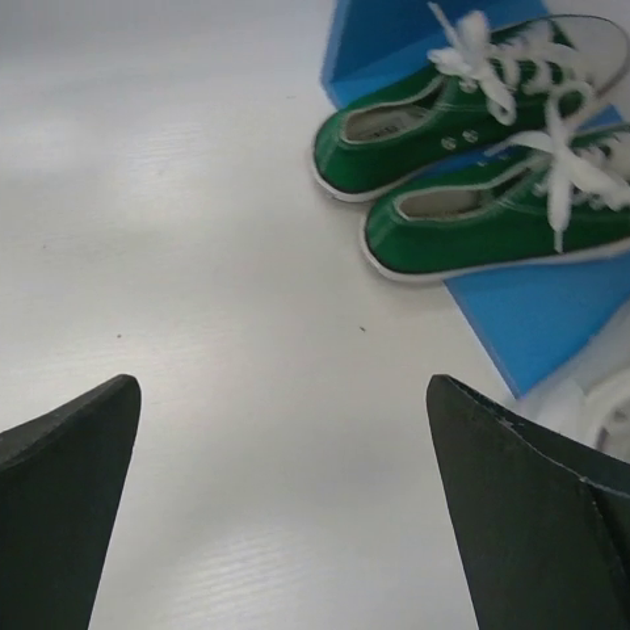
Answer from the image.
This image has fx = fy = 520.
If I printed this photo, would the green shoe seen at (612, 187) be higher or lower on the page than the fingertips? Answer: Higher
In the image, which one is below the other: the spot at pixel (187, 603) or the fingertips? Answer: The spot at pixel (187, 603)
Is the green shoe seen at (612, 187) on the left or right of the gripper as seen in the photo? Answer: Right
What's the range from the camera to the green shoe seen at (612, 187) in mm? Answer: 287 mm
